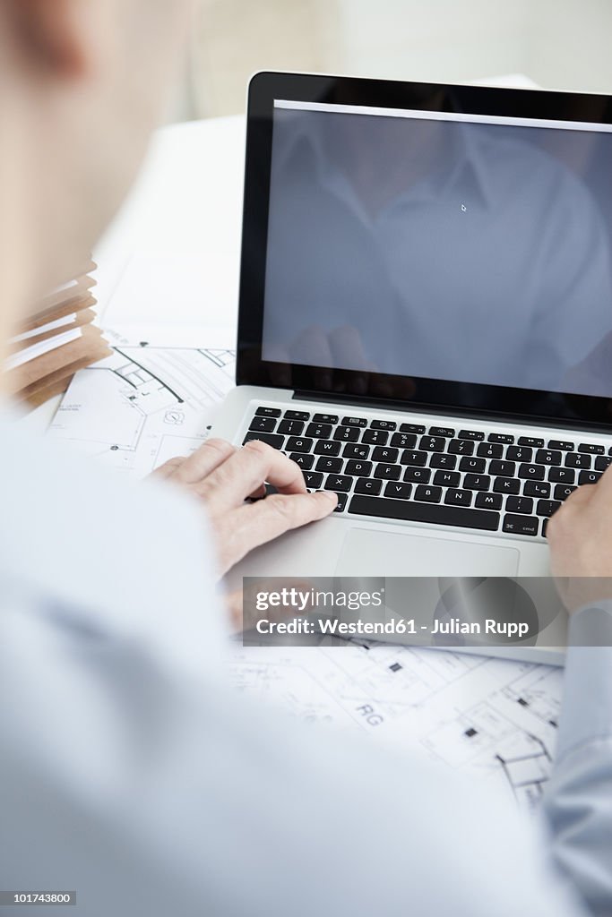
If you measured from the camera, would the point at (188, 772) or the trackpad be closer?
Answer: The point at (188, 772) is closer to the camera.
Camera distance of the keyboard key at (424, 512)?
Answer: Looks like 84.8 centimetres.
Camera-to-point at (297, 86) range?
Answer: 88.6 centimetres.
